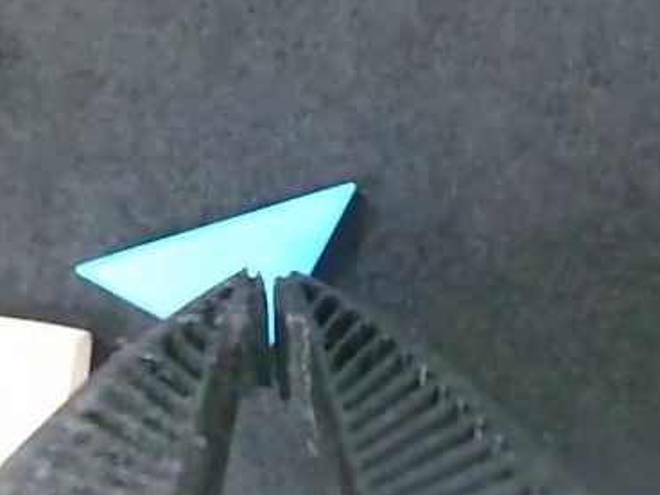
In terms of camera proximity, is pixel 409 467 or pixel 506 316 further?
pixel 506 316

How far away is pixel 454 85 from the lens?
0.450 ft

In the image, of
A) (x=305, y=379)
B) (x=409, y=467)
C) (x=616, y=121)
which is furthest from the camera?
(x=616, y=121)

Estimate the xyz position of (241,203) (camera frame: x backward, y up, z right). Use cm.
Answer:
(-14.1, 0.8, -1.5)

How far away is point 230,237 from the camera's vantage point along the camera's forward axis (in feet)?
0.443

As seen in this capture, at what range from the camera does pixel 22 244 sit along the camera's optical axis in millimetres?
143

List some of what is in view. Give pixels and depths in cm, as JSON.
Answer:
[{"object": "blue triangle", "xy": [228, 250], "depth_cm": 13.5}]

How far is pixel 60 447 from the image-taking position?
92mm

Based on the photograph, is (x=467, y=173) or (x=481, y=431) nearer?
(x=481, y=431)

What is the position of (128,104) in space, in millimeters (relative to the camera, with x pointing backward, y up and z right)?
(-140, 25, -35)

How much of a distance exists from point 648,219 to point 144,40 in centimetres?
9.1

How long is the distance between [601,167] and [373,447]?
0.229 feet

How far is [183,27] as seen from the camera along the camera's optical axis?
138mm

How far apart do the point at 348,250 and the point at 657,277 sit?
0.171ft

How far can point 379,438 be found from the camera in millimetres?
95

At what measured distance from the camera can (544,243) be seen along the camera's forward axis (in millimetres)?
139

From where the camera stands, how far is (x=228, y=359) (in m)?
0.110

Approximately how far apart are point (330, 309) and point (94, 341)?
0.048 metres
